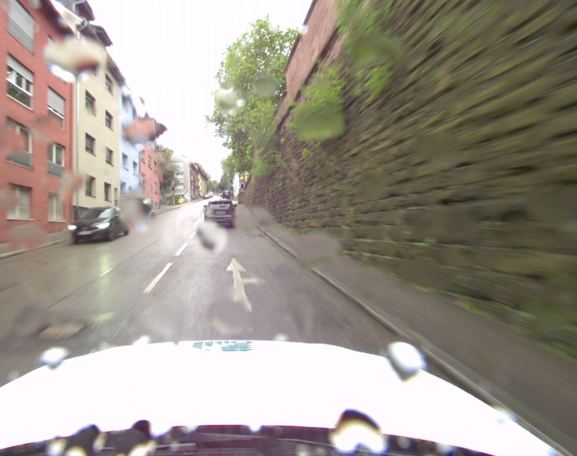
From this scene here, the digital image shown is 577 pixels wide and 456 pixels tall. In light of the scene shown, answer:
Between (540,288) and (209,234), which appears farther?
(209,234)

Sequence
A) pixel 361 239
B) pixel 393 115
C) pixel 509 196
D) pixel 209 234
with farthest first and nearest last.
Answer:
pixel 209 234 > pixel 361 239 > pixel 393 115 > pixel 509 196

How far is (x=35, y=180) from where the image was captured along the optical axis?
49.9 ft

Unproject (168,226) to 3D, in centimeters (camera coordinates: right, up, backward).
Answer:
(-718, 7, -2078)

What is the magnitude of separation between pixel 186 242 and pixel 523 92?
10.8 m

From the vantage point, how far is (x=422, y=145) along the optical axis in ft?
22.8

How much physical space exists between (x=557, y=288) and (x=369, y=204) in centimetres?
499

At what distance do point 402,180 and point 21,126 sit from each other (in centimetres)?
1590

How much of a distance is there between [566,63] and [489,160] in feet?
4.45

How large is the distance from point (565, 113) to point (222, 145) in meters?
48.7

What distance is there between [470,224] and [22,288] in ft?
24.8

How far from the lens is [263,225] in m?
20.4

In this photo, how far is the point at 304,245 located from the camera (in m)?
12.0

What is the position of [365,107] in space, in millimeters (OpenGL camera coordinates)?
(1902, 3138, -10048)

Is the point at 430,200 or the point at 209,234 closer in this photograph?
the point at 430,200

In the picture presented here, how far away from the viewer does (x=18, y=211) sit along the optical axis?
14.1 m

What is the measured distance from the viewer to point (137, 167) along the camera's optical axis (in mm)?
35374

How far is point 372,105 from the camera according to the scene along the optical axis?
31.6 ft

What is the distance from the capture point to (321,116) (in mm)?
12206

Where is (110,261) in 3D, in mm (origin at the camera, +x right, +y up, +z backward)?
(-4744, -891, -9128)

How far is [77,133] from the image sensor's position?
19.7 metres

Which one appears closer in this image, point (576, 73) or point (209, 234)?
point (576, 73)

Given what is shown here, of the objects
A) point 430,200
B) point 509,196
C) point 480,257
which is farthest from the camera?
point 430,200
